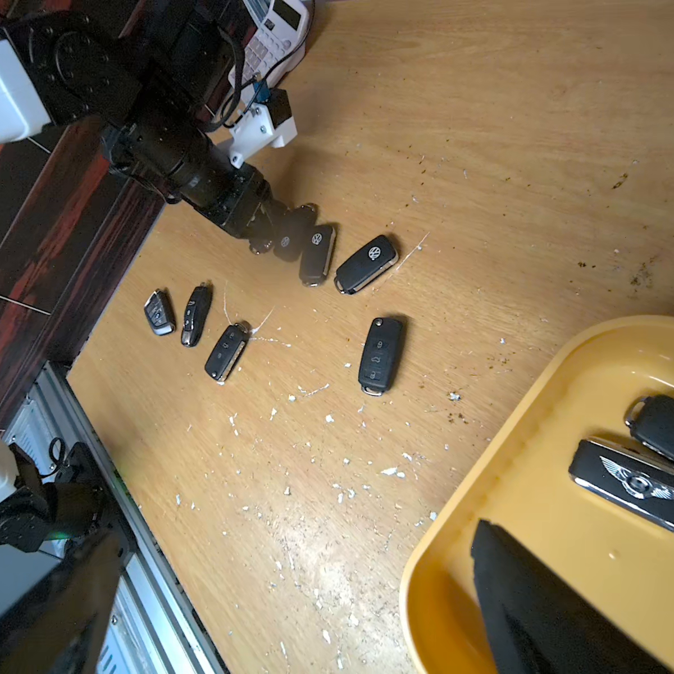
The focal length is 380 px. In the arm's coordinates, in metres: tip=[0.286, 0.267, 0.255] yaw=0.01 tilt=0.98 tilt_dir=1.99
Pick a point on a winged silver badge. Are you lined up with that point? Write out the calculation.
Winged silver badge: at (641, 485)
Where the gripper would land if lowered vertically: (437, 525)
Offset right in the picture: about 0.112 m
Offset up in the picture: about 0.022 m
Picture right, in the arm's axes = (cos(yaw), sin(yaw)) = (cos(0.01), sin(0.01)) = (1.000, 0.010)
Picture up, in the arm's axes = (-sin(yaw), cos(yaw)) = (-0.010, 1.000)
Move = offset right * picture right + offset up * picture up = 0.112 * (1.000, 0.010) + 0.022 * (-0.010, 1.000) = (0.112, 0.023) m
Goal = tip + move = (0.286, 0.267) + (0.112, 0.023) = (0.398, 0.290) m
Length of the move = sqrt(0.112^2 + 0.023^2) = 0.114 m
Lined up (within 0.02 m)? 0.114 >= 0.02, so no
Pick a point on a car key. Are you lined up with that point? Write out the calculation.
Car key: at (375, 256)
Where the gripper would land if lowered vertically: (437, 525)
Offset right in the picture: about -0.037 m
Offset up in the picture: about 0.226 m
Picture right, in the arm's axes = (cos(yaw), sin(yaw)) = (cos(0.01), sin(0.01)) = (1.000, 0.010)
Picture up, in the arm's axes = (-sin(yaw), cos(yaw)) = (-0.010, 1.000)
Move = offset right * picture right + offset up * picture up = -0.037 * (1.000, 0.010) + 0.226 * (-0.010, 1.000) = (-0.039, 0.226) m
Goal = tip + move = (0.286, 0.267) + (-0.039, 0.226) = (0.247, 0.493) m
Length of the move = sqrt((-0.039)^2 + 0.226^2) = 0.229 m
Lined up (within 0.02 m)? 0.229 >= 0.02, so no
